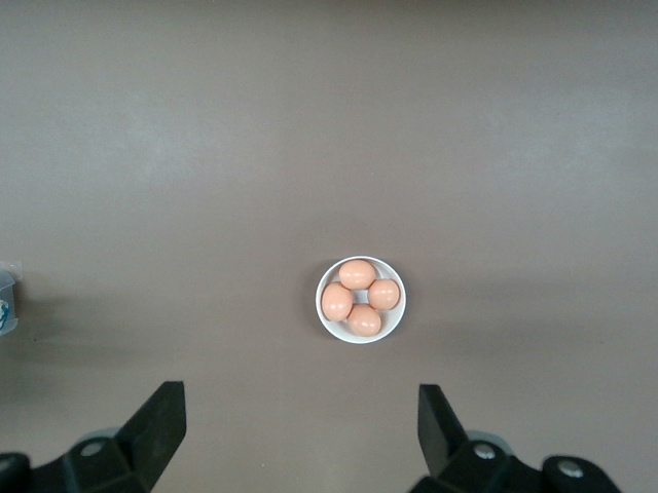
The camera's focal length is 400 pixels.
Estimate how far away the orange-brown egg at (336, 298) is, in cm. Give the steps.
Real span: about 5.1 cm
Edges: (336, 282), (336, 320)
Span in pixels = 320 - 282 = 38 px
Distance = focal length * real span / span in pixels = 400 * 5.1 / 38 = 53.7 cm
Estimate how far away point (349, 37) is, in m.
0.524
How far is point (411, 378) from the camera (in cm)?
59.8
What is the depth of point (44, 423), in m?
0.606
